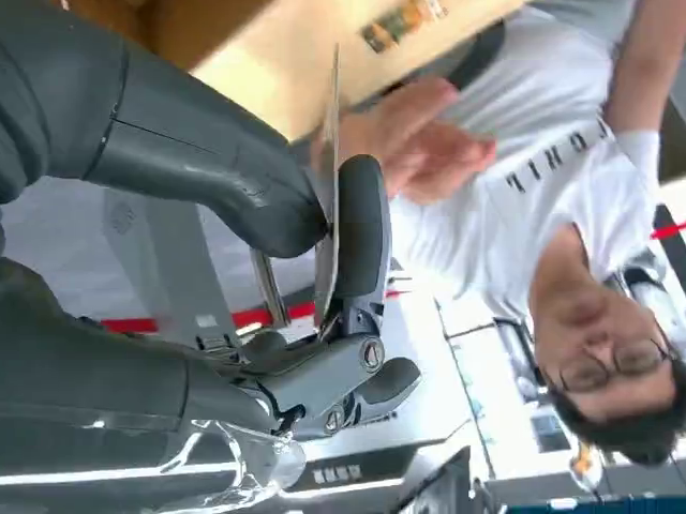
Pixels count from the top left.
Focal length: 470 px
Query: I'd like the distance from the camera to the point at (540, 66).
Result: roughly 78.1 cm
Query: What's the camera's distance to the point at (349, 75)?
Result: roughly 55.3 cm
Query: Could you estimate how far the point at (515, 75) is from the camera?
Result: roughly 78.4 cm
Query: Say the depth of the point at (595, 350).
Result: roughly 66.5 cm
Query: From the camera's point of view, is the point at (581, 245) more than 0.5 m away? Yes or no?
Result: yes
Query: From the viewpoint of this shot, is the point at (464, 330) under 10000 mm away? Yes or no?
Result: yes
